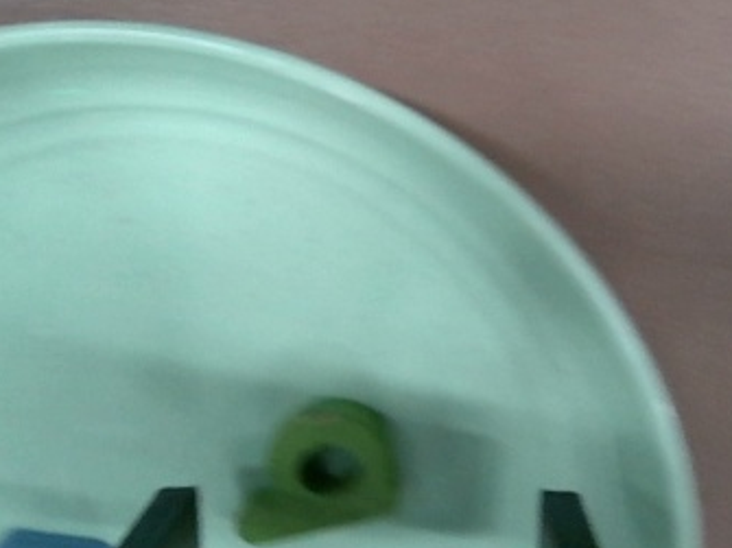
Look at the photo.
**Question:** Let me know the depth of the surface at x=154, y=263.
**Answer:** 0.165 m

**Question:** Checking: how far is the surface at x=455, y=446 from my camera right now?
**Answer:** 0.169 m

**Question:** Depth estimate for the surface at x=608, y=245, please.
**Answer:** 0.160 m

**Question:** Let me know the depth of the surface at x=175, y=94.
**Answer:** 0.147 m

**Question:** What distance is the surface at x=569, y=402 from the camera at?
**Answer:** 0.158 m

